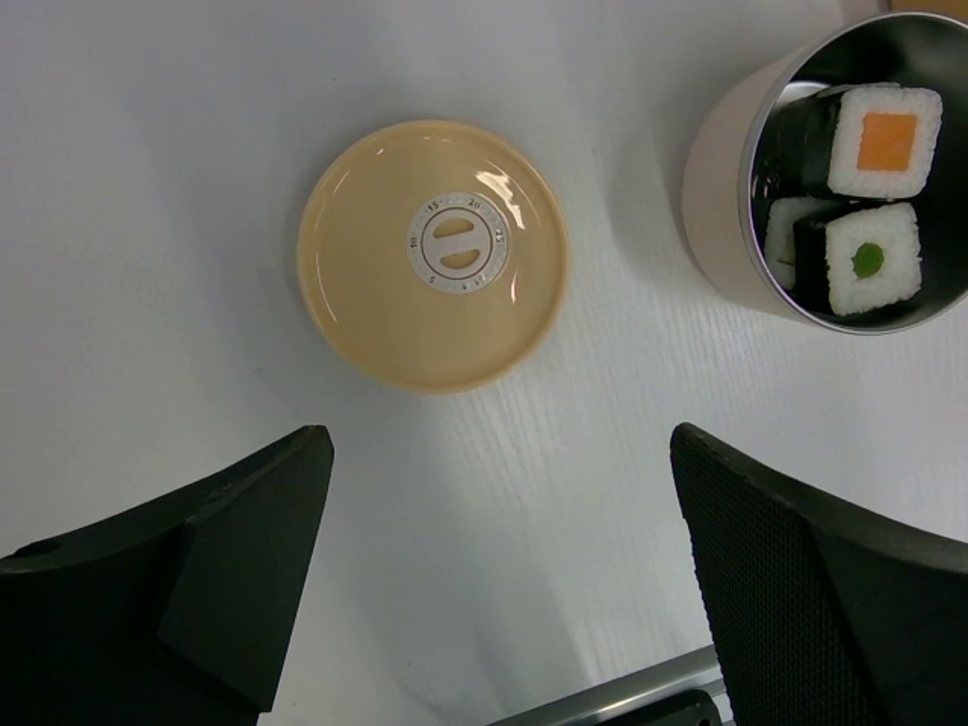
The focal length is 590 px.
[request] Judging by the image, how wide do you think the round tan lid located at [433, 256] is?
[reply] Approx. 11.5 cm
[request] For this image, determine the depth of the round tan lid located at [433, 256].
[reply] Approx. 25.4 cm
[request] What's the camera's distance to the metal bowl located at [711, 182]?
[reply] Approx. 23.8 cm
[request] I'm wondering how far the metal bowl located at [711, 182] is from the round tan lid located at [433, 256].
[reply] Approx. 11.8 cm
